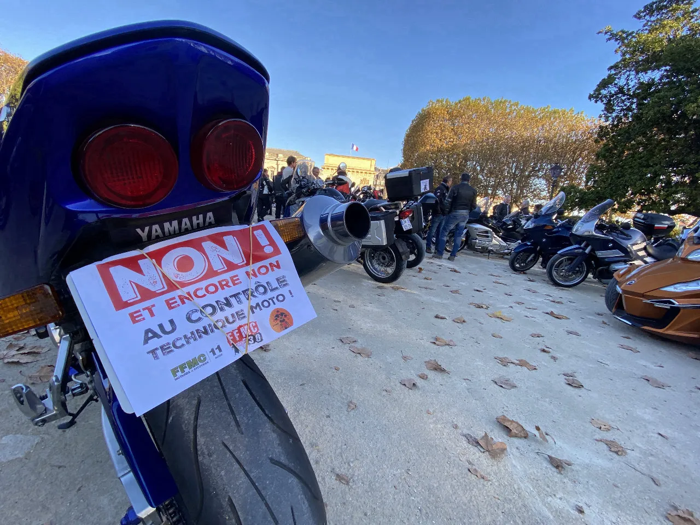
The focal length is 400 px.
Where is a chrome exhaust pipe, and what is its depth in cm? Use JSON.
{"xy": [329, 237], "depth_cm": 63.5}
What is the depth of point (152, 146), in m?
0.502
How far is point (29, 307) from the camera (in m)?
0.537
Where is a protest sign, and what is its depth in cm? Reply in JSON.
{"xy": [187, 308], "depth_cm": 51.6}
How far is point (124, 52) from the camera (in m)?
0.469
